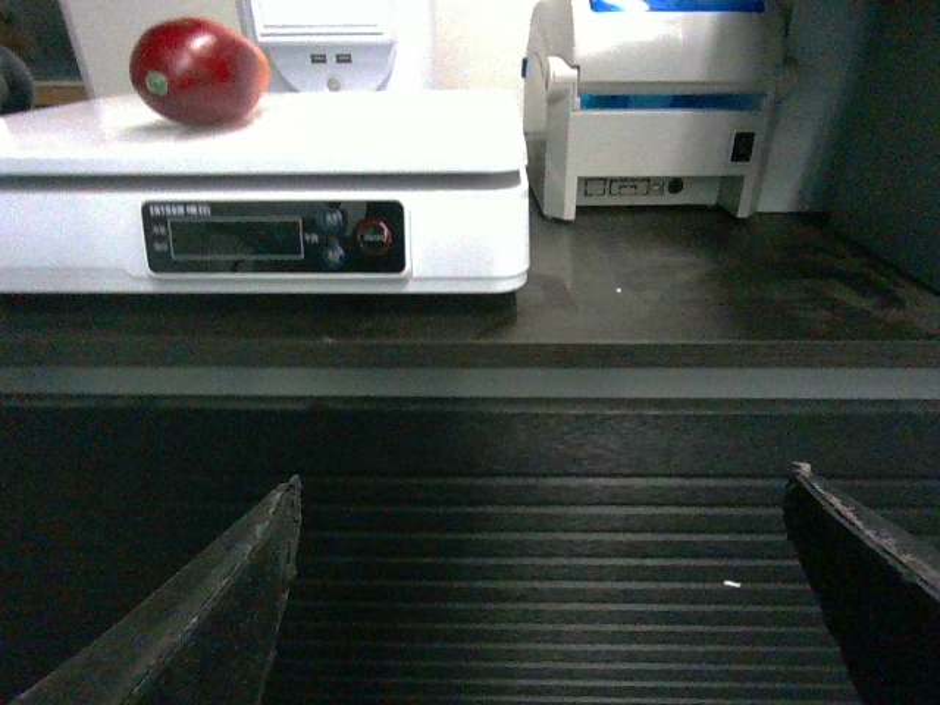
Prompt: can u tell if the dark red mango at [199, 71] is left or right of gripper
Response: Left.

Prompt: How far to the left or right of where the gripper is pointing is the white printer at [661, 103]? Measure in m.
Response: Right: 0.117 m.

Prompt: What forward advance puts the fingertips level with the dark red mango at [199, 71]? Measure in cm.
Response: ~27.4 cm.

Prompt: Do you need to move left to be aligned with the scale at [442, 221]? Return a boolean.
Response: True

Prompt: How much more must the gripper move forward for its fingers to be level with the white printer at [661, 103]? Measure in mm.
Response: ~404 mm.

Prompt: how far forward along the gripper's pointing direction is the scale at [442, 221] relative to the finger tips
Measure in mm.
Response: ~217 mm.

